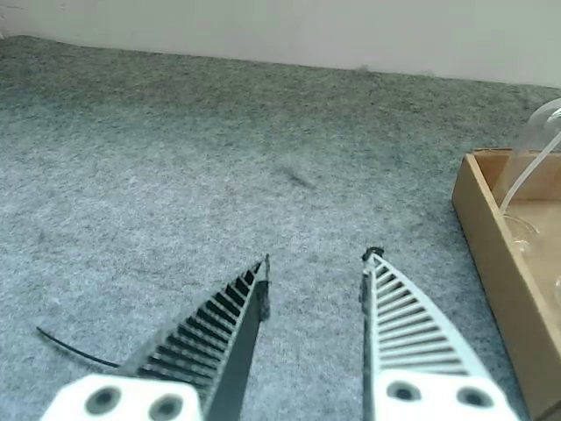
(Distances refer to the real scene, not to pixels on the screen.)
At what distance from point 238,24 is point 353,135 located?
190 mm

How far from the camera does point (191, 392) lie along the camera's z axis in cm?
7.6

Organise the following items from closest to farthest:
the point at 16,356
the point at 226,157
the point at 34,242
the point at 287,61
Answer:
the point at 16,356 < the point at 34,242 < the point at 226,157 < the point at 287,61

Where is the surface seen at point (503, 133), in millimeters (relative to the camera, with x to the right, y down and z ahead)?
(190, -65, 339)

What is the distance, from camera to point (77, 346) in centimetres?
21.2

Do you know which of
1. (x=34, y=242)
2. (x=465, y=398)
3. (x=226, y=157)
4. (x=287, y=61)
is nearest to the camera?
(x=465, y=398)

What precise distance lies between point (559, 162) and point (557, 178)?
1.3 cm

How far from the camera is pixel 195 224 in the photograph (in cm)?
27.2

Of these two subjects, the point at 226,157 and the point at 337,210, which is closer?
the point at 337,210

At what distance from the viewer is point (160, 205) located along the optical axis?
0.937ft

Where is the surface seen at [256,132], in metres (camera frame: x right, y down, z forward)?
(-0.021, -0.069, 0.347)

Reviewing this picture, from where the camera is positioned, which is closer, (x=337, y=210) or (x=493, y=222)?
(x=493, y=222)

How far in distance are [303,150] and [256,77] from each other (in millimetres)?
130

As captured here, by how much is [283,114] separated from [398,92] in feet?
0.388

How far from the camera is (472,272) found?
0.241 m

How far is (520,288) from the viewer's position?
0.191 m

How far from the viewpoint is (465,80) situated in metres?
0.402

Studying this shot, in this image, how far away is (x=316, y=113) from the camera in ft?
1.198

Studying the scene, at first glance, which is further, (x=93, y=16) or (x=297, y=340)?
(x=93, y=16)

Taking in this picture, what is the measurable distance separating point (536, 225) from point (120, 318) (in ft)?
0.879

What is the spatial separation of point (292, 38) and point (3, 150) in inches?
11.53

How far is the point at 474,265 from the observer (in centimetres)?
24.4

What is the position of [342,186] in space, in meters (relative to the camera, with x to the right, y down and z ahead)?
(0.046, -0.018, 0.296)
